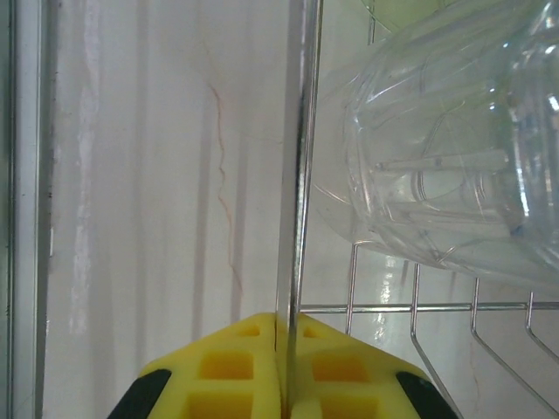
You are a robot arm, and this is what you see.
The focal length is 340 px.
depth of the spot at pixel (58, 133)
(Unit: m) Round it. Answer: Close to 0.14 metres.
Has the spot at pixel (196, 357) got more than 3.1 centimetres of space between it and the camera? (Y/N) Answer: Y
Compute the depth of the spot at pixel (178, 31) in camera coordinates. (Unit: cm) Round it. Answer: 15 centimetres or so.
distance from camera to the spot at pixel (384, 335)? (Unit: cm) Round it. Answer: 18 centimetres or so.
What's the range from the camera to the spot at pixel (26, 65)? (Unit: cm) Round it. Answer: About 14 centimetres from the camera.
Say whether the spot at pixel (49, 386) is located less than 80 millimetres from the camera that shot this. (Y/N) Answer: N
